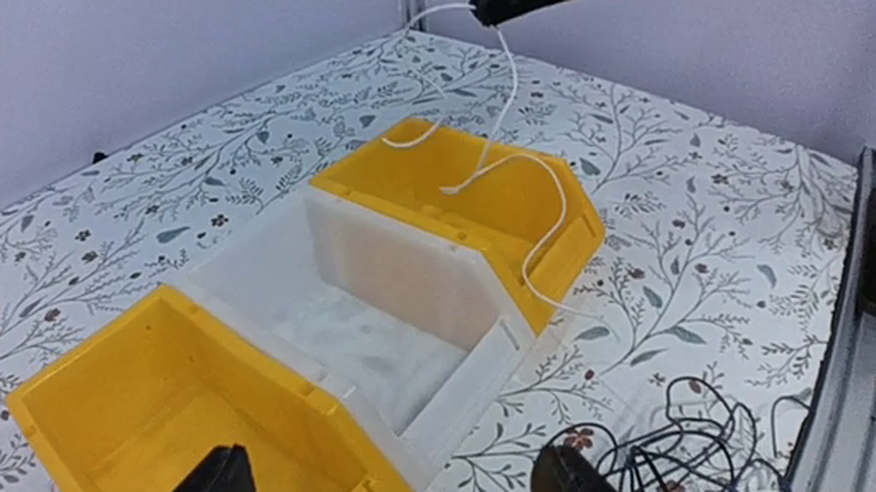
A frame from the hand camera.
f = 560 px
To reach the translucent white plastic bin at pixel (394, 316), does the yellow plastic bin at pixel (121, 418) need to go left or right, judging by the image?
Right

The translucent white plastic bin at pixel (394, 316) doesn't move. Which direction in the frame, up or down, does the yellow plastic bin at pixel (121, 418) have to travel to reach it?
Up

